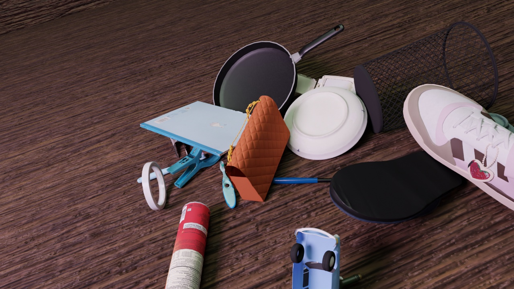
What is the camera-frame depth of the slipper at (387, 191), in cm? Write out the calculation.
Edge pixels: (333, 202), (461, 176)
True size across the view ≈ 20.8 cm
Size in the image = sqrt((461 - 333)^2 + (202 - 176)^2) = 131 px
Focal length ≈ 370 px
Depth = focal length * true size / size in the image = 370 * 20.8 / 131 = 58.7 cm
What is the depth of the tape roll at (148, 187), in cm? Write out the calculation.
Edge pixels: (149, 161), (158, 209)
True size across the view ≈ 9.4 cm
Size in the image = sqrt((158 - 149)^2 + (209 - 161)^2) = 49 px
Depth = focal length * true size / size in the image = 370 * 9.4 / 49 = 71.0 cm
